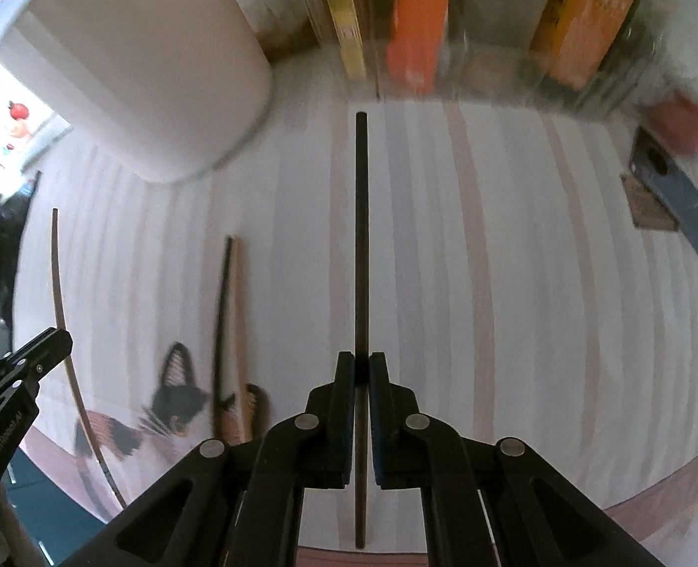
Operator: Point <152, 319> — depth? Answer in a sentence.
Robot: The range from the camera to point <152, 319> is 6.6 inches.
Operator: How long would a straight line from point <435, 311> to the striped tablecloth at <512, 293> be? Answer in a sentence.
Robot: Measured point to point, point <435, 311> and the striped tablecloth at <512, 293> are 1.7 inches apart.
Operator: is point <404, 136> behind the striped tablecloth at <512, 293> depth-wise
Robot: yes
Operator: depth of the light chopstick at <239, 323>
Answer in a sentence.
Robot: Seen from the camera, the light chopstick at <239, 323> lies at a depth of 6.3 inches.
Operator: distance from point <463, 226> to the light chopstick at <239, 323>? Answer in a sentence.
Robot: The distance from point <463, 226> to the light chopstick at <239, 323> is 5.2 inches.
